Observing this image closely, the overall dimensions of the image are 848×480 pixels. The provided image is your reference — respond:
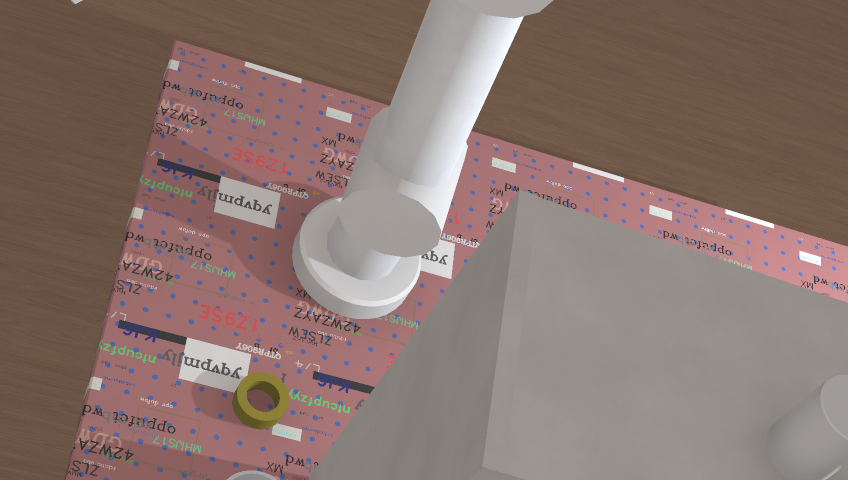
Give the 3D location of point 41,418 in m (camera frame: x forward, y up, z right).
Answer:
(2.385, -0.265, -0.567)

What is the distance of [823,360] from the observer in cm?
111.8

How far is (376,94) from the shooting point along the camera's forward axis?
2929 mm

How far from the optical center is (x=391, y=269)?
5.247 feet

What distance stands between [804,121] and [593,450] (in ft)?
7.871

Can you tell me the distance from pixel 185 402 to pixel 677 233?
62.1 cm

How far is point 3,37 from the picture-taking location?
2710mm

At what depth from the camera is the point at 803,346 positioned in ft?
3.667

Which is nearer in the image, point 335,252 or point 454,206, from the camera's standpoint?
point 335,252

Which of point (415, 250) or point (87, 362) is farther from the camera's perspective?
point (87, 362)

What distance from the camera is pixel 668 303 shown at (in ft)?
3.594

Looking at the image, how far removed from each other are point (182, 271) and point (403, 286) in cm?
21.9

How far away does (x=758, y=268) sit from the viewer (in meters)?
1.833

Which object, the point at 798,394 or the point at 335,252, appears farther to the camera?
the point at 335,252

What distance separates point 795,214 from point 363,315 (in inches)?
68.24

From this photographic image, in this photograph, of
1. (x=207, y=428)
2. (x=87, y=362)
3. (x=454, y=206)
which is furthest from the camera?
(x=87, y=362)

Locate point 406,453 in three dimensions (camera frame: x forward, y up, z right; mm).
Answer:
(1171, -155, -13)

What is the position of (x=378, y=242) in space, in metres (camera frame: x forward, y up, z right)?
(1.509, -0.002, -0.043)

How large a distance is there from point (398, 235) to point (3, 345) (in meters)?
1.124

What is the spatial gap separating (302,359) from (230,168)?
22.3cm

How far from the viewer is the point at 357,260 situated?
1.568 metres

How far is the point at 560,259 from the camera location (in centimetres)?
108.3

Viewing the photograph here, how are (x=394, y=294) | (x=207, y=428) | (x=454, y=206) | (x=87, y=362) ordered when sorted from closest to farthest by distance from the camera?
1. (x=207, y=428)
2. (x=394, y=294)
3. (x=454, y=206)
4. (x=87, y=362)
